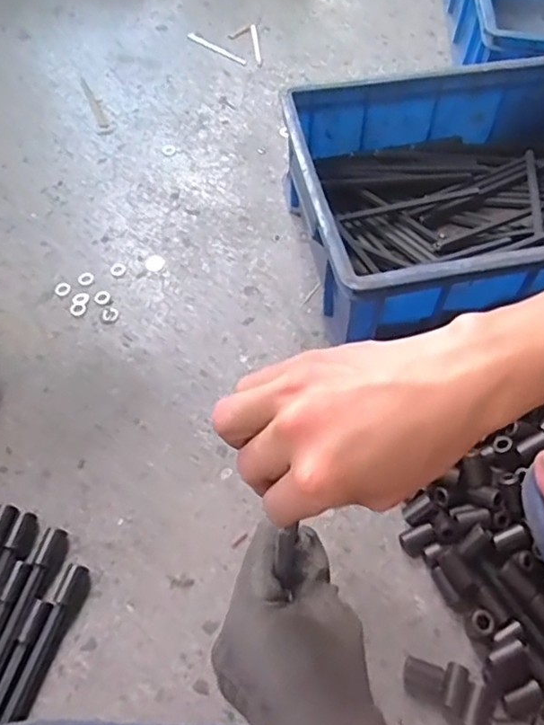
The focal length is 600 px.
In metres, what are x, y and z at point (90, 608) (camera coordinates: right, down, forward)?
(-0.146, 0.197, 0.552)

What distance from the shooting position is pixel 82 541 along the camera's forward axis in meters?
0.57

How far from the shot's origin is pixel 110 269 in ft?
2.33

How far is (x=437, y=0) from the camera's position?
990 mm

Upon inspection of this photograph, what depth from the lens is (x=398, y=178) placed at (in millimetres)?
722

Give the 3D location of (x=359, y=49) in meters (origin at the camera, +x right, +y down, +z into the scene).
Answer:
(0.144, -0.517, 0.917)

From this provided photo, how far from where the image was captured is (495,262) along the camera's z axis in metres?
0.53

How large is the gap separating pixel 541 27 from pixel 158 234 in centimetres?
78.5

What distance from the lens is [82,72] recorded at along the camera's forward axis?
0.90 meters

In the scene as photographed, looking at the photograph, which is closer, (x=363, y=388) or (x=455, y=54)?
(x=363, y=388)

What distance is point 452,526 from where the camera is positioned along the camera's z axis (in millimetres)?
541

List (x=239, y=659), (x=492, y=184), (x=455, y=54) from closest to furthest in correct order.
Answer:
(x=239, y=659), (x=492, y=184), (x=455, y=54)

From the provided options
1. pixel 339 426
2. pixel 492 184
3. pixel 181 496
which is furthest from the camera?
pixel 492 184

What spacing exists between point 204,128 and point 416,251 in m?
0.37

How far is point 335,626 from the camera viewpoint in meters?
0.38

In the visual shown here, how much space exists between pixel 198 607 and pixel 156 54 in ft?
2.62

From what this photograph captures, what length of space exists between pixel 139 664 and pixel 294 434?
34.1 centimetres

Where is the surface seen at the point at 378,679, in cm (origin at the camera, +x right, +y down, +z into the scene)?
(8.7, 24.6, 51.7)

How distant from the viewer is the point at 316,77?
89.7 centimetres

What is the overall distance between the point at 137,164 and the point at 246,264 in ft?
0.75

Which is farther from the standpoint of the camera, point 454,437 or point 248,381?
point 248,381

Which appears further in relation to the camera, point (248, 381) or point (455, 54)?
point (455, 54)

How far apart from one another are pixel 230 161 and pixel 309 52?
28.3 cm
